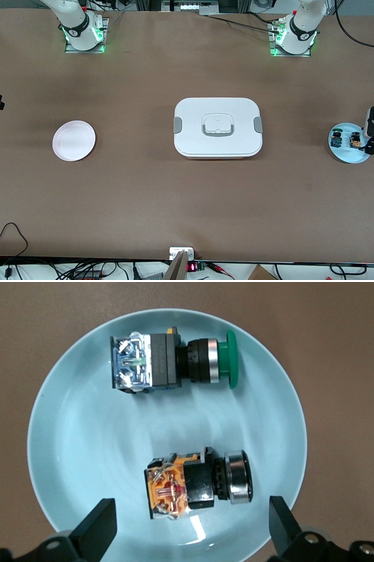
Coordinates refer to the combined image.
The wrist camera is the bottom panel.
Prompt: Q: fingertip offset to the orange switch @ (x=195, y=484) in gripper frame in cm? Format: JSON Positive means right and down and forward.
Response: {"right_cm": 0.1, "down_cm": -1.4, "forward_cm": -0.4}

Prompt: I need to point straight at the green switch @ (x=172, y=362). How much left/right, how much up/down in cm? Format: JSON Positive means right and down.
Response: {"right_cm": -1.3, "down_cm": -8.8}

